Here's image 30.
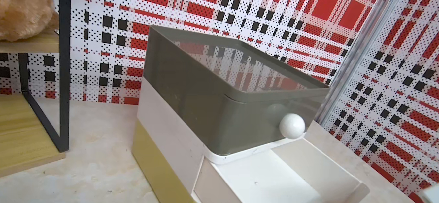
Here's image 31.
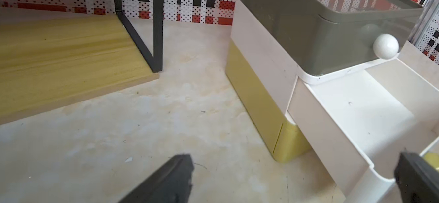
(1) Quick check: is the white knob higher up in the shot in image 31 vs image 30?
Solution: yes
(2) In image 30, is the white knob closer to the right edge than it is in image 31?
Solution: no
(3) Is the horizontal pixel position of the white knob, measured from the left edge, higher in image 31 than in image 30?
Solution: yes
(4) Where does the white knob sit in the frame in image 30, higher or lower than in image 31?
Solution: lower
